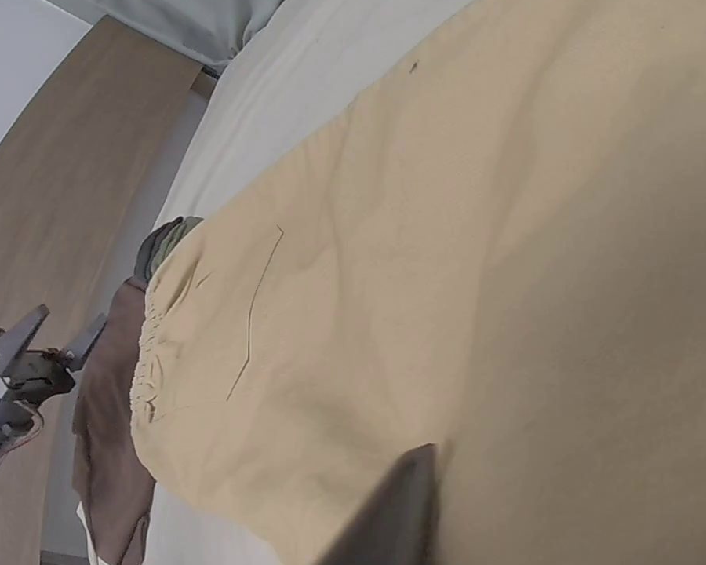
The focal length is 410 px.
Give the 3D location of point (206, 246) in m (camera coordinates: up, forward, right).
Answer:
(0.029, 0.354, -0.128)

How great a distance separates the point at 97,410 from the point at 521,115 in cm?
57.6

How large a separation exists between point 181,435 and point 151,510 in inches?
9.36

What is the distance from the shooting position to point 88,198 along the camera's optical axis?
0.996 metres

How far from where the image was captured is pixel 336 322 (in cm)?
20.5

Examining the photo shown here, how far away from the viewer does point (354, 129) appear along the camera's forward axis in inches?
10.12

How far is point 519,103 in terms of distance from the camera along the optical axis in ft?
0.501

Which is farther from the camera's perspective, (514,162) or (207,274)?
(207,274)

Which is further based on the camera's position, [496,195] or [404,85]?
[404,85]

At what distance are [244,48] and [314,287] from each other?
1.300 meters

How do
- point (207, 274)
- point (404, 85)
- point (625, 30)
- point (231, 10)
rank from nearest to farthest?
point (625, 30) → point (404, 85) → point (207, 274) → point (231, 10)

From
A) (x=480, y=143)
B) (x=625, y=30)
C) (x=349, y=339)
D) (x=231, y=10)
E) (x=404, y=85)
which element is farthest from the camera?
(x=231, y=10)

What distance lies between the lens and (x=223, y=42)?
48.29 inches

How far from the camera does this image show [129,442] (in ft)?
1.469

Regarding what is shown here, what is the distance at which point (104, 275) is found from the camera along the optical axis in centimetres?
98.5

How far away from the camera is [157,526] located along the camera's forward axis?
37.5 centimetres

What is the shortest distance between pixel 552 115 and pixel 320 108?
0.863 feet

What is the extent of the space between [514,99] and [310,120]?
24.2 cm

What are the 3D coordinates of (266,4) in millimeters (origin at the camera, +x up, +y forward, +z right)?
(826, 1089, -302)

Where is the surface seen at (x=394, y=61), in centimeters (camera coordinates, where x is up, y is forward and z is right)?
(15.8, 26.7, 2.4)

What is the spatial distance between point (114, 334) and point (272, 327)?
1.418ft

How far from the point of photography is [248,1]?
3.617ft

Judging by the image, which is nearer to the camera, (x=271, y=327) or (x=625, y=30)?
(x=625, y=30)
